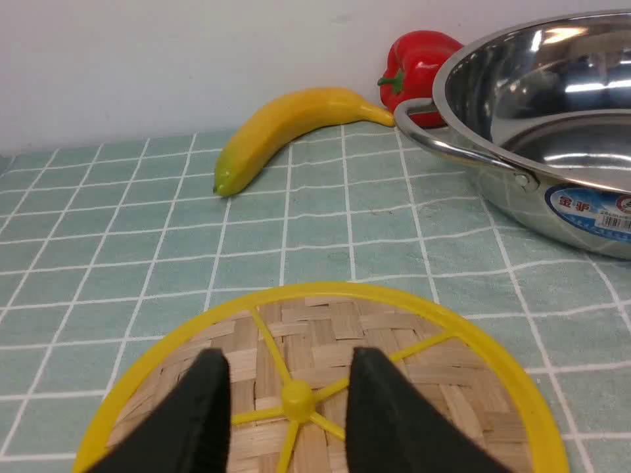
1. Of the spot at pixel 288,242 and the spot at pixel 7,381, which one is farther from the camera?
spot at pixel 288,242
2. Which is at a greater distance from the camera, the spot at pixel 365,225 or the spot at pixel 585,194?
spot at pixel 365,225
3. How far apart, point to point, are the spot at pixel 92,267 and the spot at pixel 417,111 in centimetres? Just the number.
26.3
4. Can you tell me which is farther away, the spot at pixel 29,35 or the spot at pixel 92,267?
spot at pixel 29,35
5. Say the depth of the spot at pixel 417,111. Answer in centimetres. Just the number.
41.0
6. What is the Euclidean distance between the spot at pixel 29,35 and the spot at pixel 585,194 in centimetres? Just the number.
49.1
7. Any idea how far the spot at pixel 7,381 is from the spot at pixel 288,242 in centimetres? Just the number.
20.3
